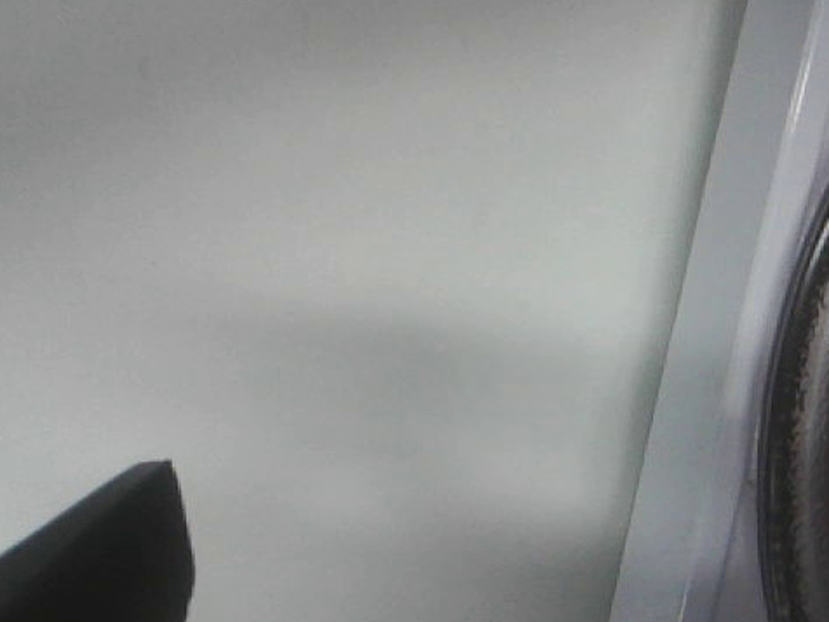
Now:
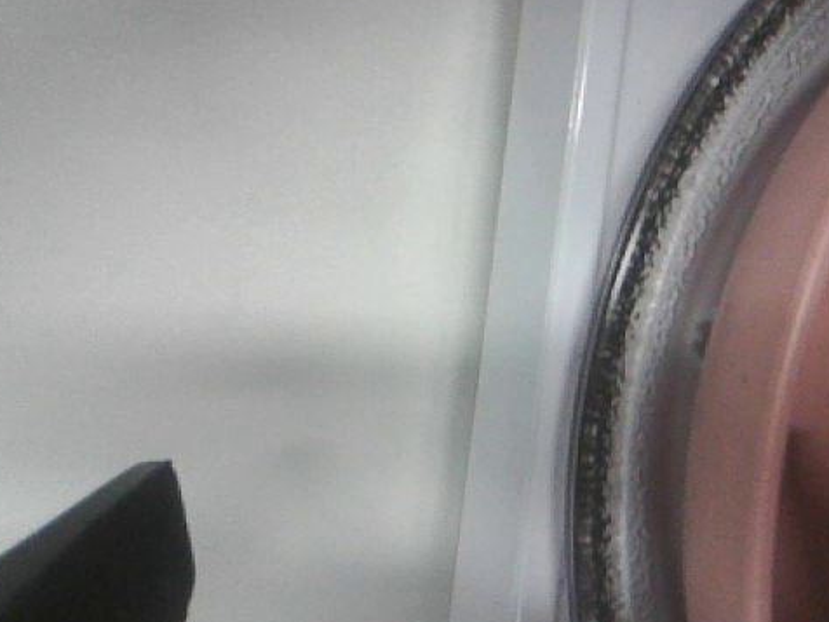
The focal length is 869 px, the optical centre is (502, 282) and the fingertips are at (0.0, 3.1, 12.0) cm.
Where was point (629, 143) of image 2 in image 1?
out of view
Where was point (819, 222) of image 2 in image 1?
out of view
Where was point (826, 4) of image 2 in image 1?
out of view
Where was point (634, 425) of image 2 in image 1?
[826, 364]
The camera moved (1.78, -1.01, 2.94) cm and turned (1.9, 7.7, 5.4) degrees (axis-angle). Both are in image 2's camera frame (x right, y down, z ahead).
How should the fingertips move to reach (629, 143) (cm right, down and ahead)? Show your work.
Same point in image 1: out of view, so can't triangulate
Estimated depth: about 14.3 cm
Right of the camera = (x - centre x) * depth / focal length = (629 - 502) * 14.3 / 869 = 2.1 cm
Down from the camera = (y - centre y) * depth / focal length = (143 - 282) * 14.3 / 869 = -2.3 cm
From the fingertips = (right, down, depth) - fingertips = (2.1, -2.3, 14.3) - (0.0, 3.1, 12.0) = (2.1, -5.4, 2.3) cm
Between the fingers? no
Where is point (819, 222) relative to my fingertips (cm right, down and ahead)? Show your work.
Same point in image 1: out of view, so can't triangulate
Estimated depth: about 10.7 cm
Right of the camera = (x - centre x) * depth / focal length = (819 - 502) * 10.7 / 869 = 3.9 cm
Down from the camera = (y - centre y) * depth / focal length = (222 - 282) * 10.7 / 869 = -0.7 cm
From the fingertips = (right, down, depth) - fingertips = (3.9, -0.7, 10.7) - (0.0, 3.1, 12.0) = (3.9, -3.8, -1.3) cm
Between the fingers? no
